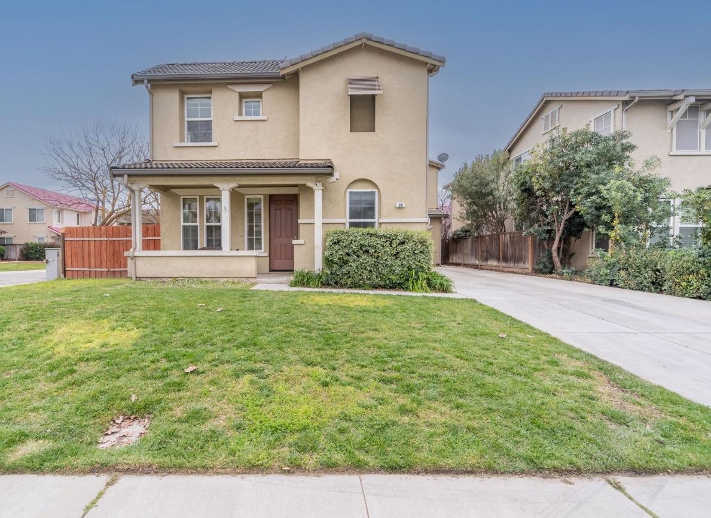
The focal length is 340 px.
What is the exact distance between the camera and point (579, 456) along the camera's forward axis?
2350 millimetres

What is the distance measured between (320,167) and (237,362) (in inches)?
267

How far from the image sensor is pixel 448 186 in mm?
20266

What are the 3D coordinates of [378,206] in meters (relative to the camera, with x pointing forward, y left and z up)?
(10.59, -0.73, 1.62)

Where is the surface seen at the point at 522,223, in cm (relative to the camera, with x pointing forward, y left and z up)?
(1495, -736, 158)

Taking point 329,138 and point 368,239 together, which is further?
point 329,138

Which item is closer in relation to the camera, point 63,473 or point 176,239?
point 63,473

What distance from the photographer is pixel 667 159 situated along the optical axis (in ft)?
43.7

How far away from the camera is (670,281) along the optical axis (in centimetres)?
923

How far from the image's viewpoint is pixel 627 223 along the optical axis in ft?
35.7

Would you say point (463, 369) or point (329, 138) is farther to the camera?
point (329, 138)

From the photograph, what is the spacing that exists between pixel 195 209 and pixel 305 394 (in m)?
10.4

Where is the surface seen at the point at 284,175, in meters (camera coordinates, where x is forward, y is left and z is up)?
(9.66, 2.00, 2.36)

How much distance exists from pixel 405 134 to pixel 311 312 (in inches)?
280

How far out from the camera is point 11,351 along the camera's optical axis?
403cm

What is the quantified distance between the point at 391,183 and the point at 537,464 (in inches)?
357

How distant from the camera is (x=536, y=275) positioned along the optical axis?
46.2 ft

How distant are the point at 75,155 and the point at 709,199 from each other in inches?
1127

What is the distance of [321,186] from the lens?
32.3ft

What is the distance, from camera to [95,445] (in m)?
2.46

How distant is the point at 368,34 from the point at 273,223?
6588 mm

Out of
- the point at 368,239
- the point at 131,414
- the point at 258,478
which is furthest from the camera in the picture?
the point at 368,239

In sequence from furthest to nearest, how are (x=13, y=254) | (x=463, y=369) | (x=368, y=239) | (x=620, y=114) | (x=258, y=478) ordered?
(x=13, y=254), (x=620, y=114), (x=368, y=239), (x=463, y=369), (x=258, y=478)
